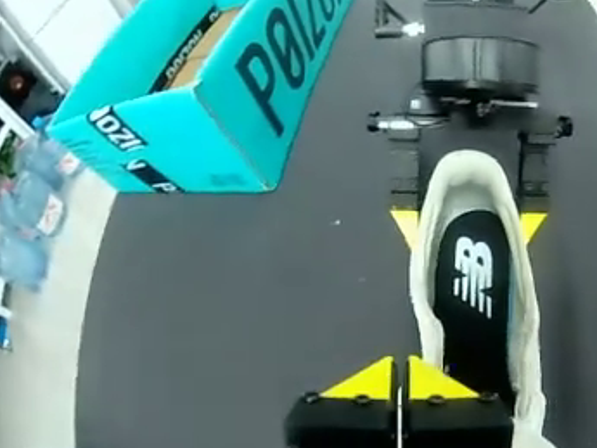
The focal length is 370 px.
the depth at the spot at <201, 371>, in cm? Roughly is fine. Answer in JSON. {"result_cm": 33}
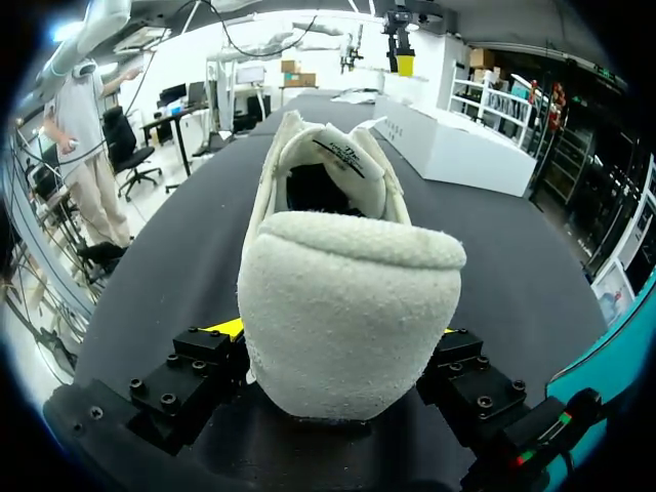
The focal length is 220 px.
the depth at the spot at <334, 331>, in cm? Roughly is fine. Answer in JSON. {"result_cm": 5}
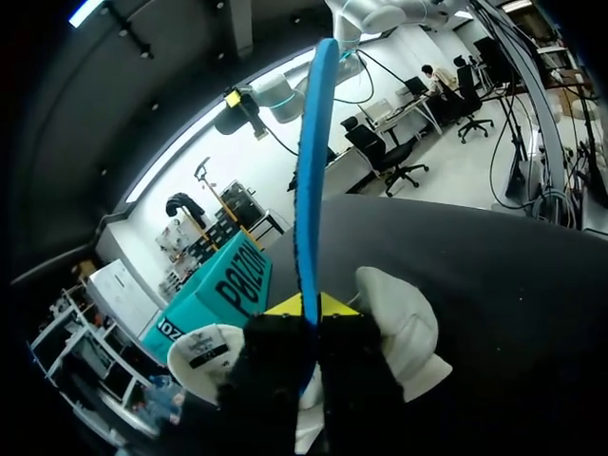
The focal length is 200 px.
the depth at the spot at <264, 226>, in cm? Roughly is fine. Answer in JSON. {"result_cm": 310}
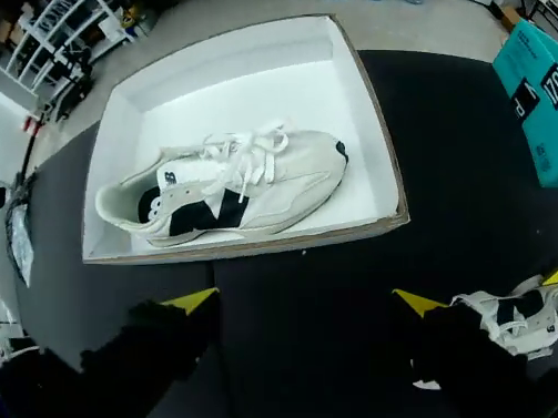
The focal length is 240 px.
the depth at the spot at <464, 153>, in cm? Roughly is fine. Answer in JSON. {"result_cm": 25}
